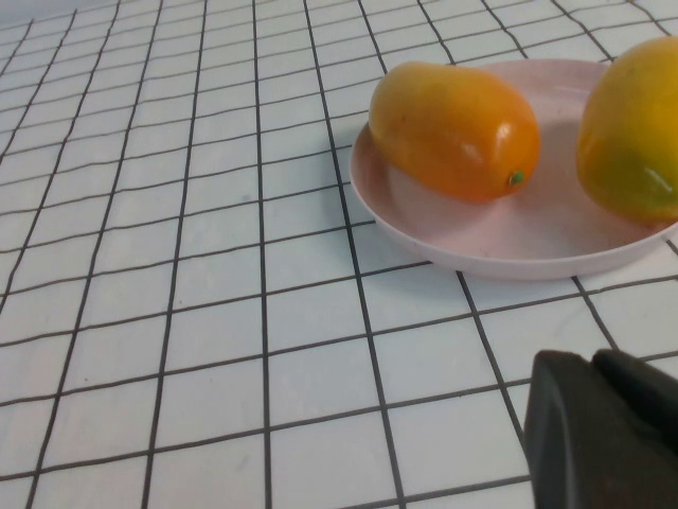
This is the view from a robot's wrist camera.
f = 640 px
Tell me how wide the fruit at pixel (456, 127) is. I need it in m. Somewhere near 0.063 m.
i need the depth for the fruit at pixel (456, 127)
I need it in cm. Maybe 29.6 cm.
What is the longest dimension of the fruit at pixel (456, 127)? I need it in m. It measures roughly 0.091 m.
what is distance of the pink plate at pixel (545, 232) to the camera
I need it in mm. Close to 306 mm.
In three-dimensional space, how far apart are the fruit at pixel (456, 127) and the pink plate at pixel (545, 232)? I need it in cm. It comes to 6.6 cm.
